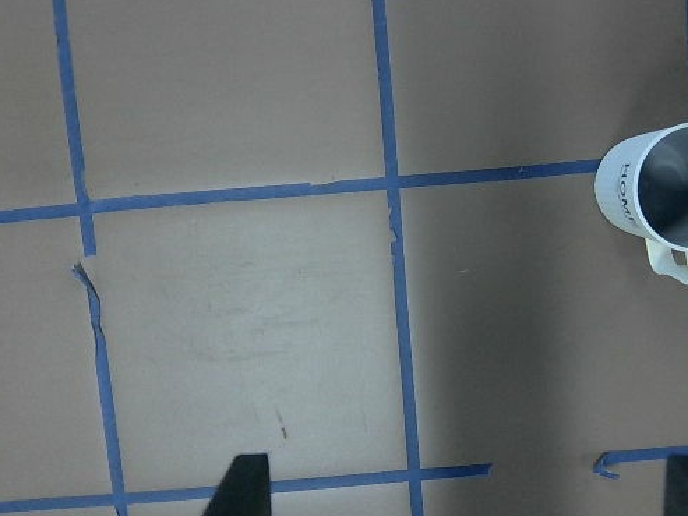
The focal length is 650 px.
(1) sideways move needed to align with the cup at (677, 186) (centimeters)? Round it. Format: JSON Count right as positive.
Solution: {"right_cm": 19}
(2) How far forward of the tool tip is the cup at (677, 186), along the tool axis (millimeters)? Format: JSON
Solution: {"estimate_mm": 351}
